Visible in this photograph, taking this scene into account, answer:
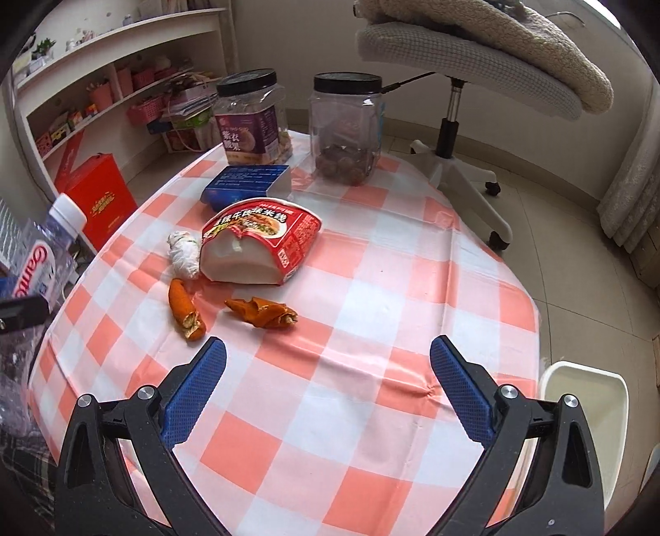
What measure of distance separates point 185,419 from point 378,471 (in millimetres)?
159

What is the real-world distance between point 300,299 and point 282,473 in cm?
16.4

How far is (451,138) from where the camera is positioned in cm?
57.9

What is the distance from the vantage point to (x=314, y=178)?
1.224 feet

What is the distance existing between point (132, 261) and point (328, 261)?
0.284 meters

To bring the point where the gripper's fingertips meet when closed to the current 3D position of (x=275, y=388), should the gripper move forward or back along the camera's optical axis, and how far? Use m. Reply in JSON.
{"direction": "forward", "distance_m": 0.065}

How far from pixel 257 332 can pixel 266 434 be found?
0.095m

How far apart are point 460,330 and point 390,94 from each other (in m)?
1.134

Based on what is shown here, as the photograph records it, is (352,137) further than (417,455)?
Yes

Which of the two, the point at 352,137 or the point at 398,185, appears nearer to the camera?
the point at 352,137

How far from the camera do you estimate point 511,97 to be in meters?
0.279

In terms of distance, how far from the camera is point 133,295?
0.251 meters

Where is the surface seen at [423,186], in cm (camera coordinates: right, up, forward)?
(14.6, 13.1, 36.5)

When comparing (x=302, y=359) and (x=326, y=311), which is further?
(x=326, y=311)

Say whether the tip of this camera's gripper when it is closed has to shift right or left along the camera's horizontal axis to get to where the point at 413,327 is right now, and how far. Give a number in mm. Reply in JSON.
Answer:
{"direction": "right", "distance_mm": 77}

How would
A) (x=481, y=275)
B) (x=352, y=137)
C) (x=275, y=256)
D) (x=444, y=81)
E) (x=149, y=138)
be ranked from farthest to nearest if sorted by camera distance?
(x=149, y=138) > (x=444, y=81) > (x=352, y=137) > (x=481, y=275) > (x=275, y=256)

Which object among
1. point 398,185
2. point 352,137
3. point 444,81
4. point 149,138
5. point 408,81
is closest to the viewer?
point 352,137

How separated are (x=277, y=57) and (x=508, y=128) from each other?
1.142 m

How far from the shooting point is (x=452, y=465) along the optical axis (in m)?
0.143

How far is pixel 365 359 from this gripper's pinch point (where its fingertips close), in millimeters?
94

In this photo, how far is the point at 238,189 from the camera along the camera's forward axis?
29.2cm

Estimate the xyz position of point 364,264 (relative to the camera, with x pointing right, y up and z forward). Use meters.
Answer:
(0.036, 0.005, 0.272)

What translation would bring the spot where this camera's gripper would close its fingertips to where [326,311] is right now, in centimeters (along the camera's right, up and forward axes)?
(-0.4, -0.3, 11.1)

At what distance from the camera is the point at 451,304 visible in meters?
0.235

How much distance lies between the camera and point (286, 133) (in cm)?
39.1

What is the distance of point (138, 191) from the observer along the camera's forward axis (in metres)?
0.912

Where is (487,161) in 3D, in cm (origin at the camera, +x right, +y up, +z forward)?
(75.6, 52.1, 97.4)
